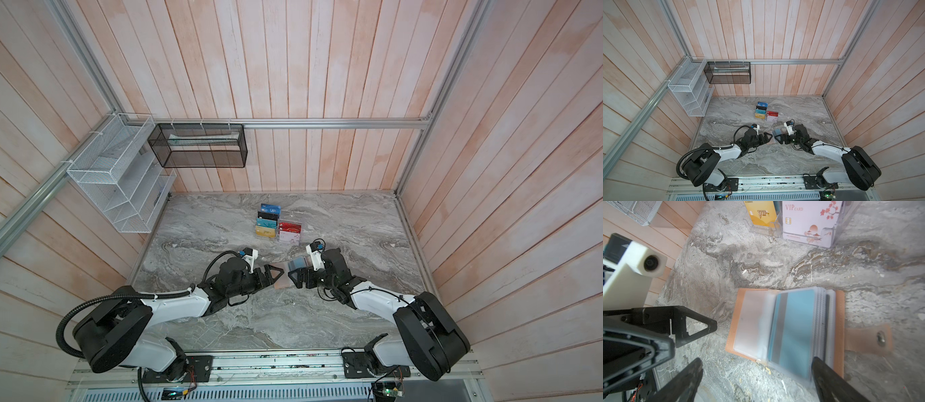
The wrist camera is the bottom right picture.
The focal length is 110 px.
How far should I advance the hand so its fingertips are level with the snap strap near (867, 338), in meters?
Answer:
0.020 m
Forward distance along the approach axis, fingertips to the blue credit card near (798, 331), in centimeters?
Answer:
3.5 cm
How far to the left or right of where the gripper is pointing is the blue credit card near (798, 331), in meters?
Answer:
0.048 m to the right
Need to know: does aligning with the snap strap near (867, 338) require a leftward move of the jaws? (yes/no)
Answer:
no
